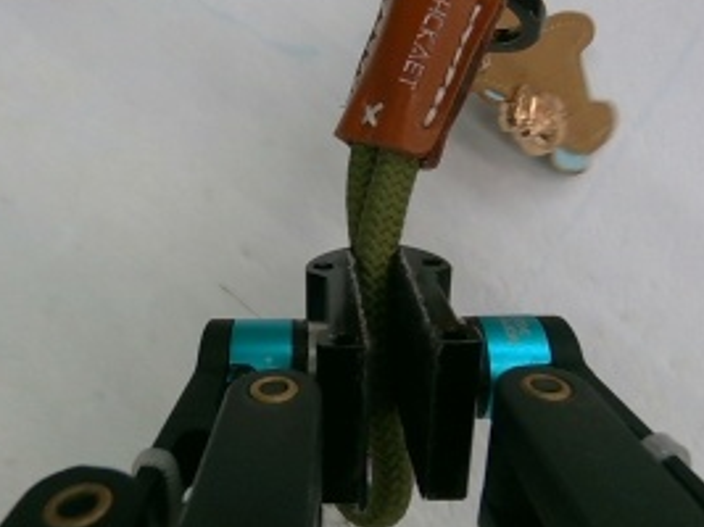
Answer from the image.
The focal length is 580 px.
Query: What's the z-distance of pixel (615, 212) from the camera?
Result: 16.0 cm
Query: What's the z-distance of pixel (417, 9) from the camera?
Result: 8.0 cm
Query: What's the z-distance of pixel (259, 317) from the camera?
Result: 15.1 cm
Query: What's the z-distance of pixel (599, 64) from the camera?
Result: 16.8 cm
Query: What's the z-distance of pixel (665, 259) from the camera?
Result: 15.8 cm
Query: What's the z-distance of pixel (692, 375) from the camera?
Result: 15.2 cm
